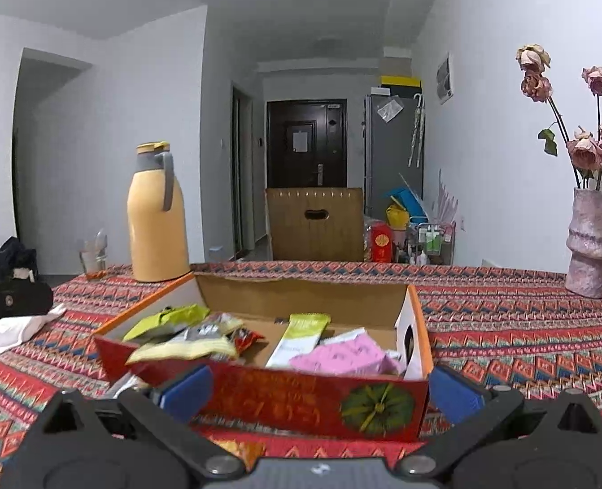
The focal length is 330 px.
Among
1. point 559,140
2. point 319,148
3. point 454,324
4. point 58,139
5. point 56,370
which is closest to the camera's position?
point 56,370

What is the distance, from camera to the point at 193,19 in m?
2.51

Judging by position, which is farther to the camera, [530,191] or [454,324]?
[530,191]

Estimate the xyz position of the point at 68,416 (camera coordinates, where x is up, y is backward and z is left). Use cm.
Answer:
(-4.4, -6.6, 6.5)

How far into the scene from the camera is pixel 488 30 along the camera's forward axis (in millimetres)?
1221

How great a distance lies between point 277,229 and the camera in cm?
129.5

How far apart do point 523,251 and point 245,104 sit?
372.7 cm

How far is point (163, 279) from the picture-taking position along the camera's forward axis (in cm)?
69.8

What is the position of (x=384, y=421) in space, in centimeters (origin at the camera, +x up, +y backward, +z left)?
(-13.7, -22.8, -6.5)

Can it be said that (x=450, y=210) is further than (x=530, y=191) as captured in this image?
Yes

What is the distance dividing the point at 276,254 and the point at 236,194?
106.70 inches

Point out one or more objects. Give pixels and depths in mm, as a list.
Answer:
- pink packet [343,359]: 298 mm
- pale green sachet [301,339]: 380 mm
- cardboard box [316,402]: 237 mm

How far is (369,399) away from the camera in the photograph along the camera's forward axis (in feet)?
0.74

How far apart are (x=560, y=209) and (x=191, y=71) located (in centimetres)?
293.4

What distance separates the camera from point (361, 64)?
4.12 meters

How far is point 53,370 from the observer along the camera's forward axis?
325 millimetres

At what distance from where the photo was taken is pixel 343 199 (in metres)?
1.33

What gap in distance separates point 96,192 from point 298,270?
3111 millimetres
